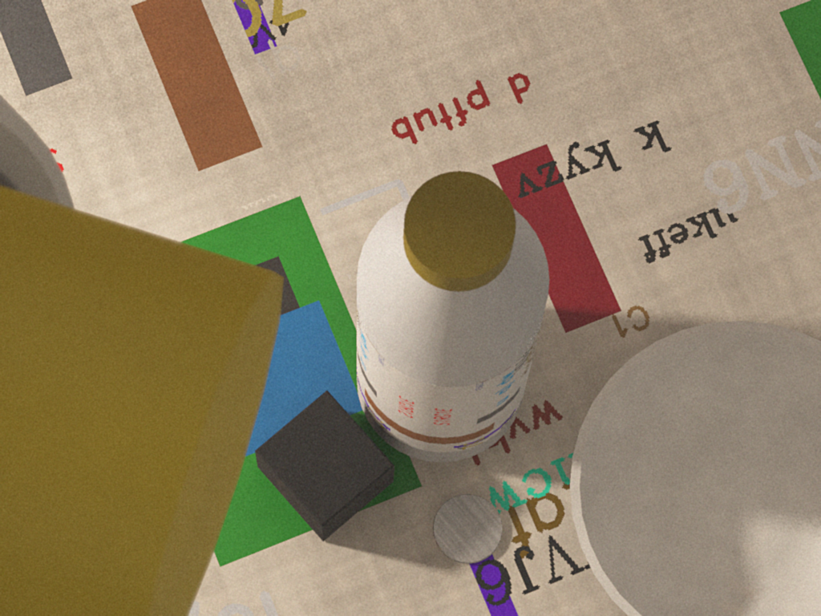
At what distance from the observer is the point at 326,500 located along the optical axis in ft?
2.761

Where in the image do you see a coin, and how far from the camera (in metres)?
[467,528], 0.864 metres

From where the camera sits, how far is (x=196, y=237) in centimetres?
89.1

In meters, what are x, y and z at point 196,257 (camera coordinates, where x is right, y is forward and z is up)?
(-0.034, 0.421, 0.008)

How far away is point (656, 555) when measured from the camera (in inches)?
33.85

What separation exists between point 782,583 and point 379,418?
14.0 centimetres

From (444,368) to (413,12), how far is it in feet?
0.645

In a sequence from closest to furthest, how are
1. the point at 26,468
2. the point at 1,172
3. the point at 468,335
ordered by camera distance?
1. the point at 26,468
2. the point at 1,172
3. the point at 468,335

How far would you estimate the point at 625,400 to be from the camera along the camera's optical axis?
33.69 inches

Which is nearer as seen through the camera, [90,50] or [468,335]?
[468,335]

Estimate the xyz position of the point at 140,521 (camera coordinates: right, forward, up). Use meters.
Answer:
(-0.040, 0.397, -0.032)

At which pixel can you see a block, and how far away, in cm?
[325, 465], 84.5 cm

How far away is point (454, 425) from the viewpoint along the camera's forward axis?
822 millimetres

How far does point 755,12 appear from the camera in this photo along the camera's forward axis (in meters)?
0.916

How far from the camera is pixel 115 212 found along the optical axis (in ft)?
2.928

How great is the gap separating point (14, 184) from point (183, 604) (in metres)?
0.096

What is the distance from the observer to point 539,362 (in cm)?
88.1

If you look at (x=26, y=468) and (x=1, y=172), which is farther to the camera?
(x=1, y=172)

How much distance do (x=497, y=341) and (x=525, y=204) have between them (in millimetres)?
151
